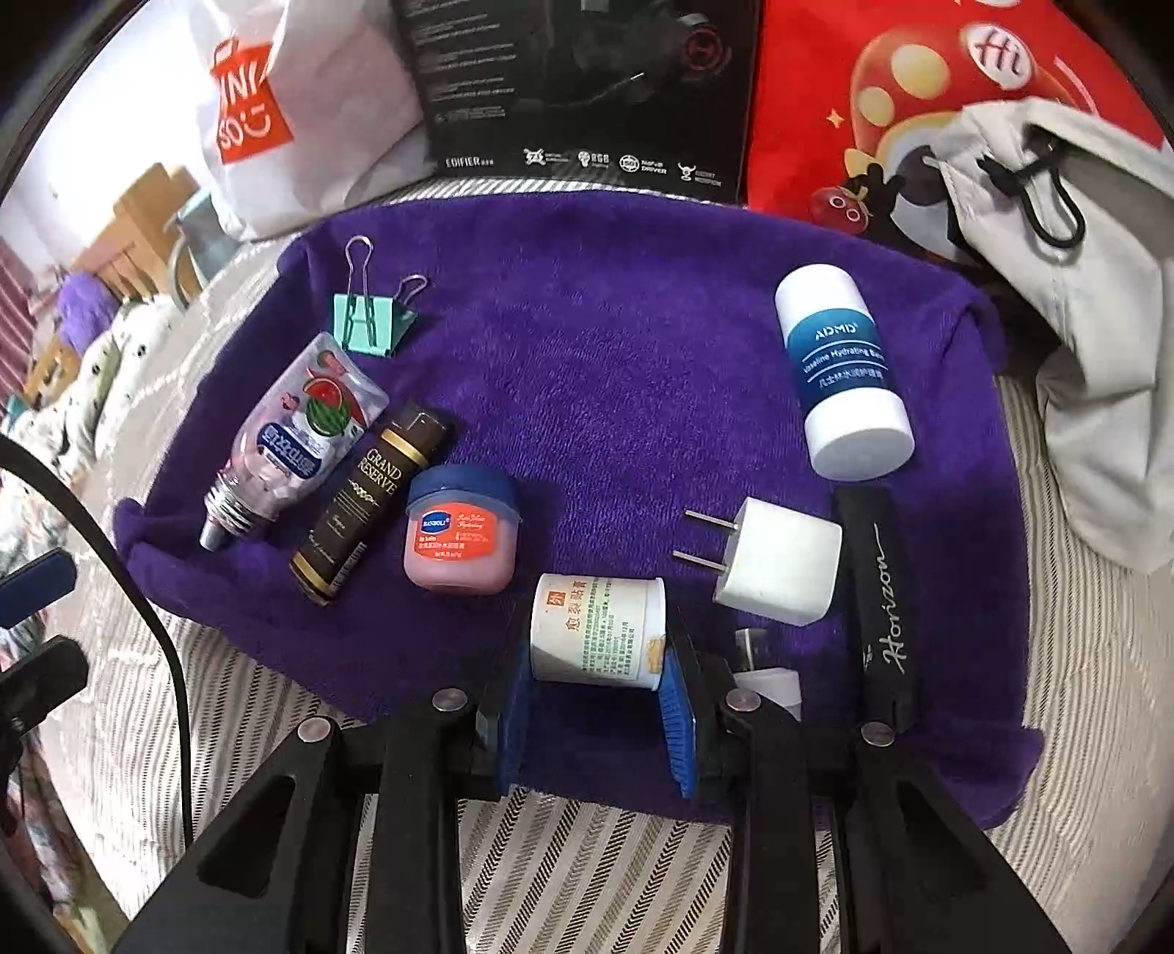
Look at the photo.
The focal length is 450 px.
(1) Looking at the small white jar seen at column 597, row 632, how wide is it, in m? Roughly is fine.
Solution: 0.03
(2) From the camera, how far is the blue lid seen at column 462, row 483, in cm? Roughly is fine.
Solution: 13
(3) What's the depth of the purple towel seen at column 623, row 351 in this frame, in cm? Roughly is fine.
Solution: 17
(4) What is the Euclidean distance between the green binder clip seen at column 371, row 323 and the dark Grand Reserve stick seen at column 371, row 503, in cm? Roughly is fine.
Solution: 9
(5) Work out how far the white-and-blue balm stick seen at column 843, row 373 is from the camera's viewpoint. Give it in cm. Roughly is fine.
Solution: 12
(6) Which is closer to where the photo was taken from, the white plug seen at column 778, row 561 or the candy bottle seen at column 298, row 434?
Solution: white plug
